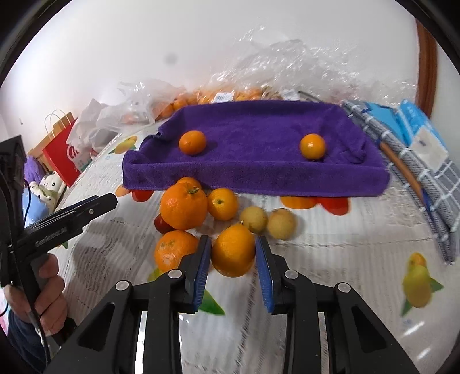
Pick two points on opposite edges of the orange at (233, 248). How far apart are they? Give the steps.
Actual size ≈ 3.5 cm
Endpoints: (233, 224), (233, 277)
Apparent size = 277 − 224 = 53 px
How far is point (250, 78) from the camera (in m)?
0.38
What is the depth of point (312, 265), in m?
0.13
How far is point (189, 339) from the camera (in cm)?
10.1
